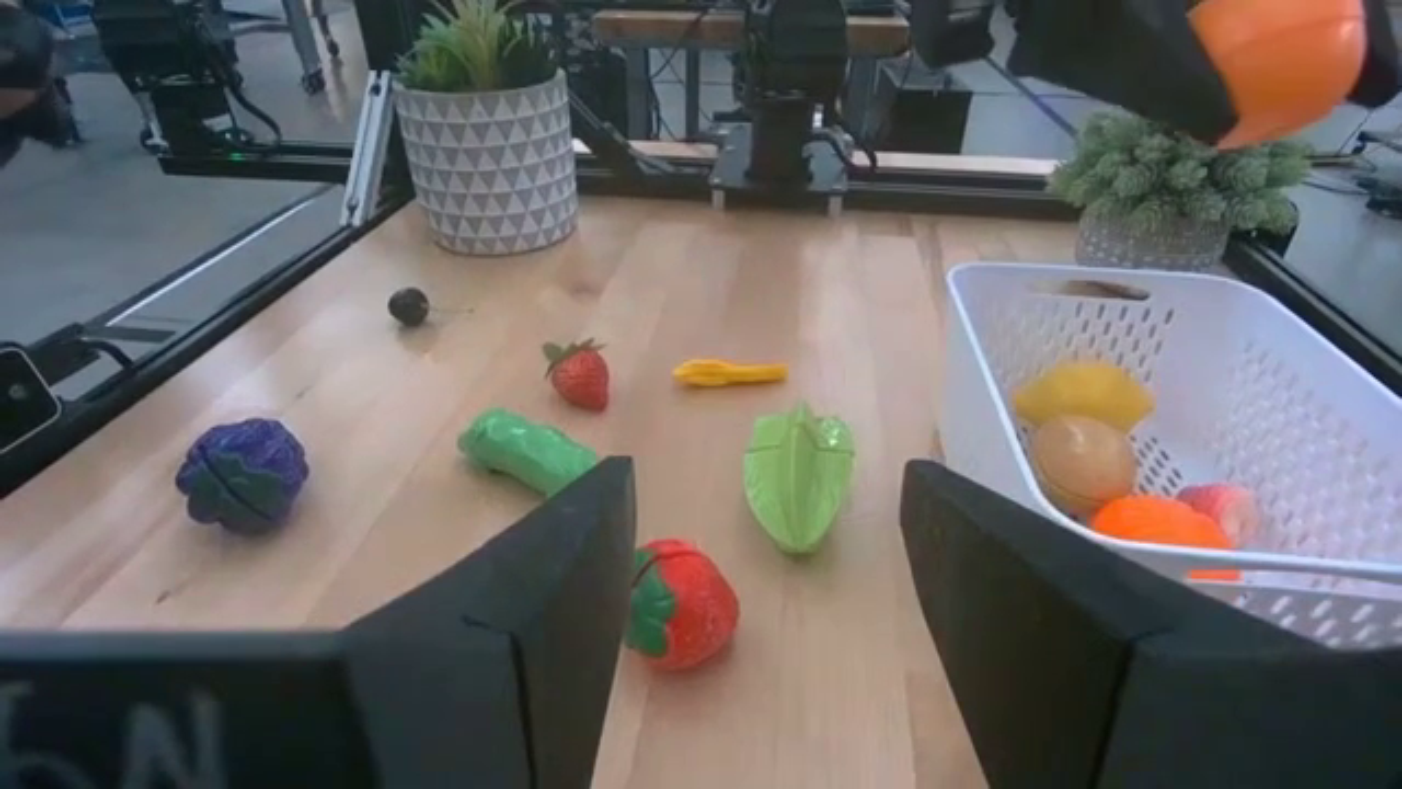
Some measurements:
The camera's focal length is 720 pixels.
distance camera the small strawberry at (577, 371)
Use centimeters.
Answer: 39.2cm.
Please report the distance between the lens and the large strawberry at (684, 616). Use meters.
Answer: 0.247m.
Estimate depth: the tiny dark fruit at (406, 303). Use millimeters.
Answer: 469mm.
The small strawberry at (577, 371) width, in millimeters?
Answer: 31mm.
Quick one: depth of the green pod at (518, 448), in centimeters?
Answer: 33.6cm.
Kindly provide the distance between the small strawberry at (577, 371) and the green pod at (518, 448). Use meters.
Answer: 0.070m.
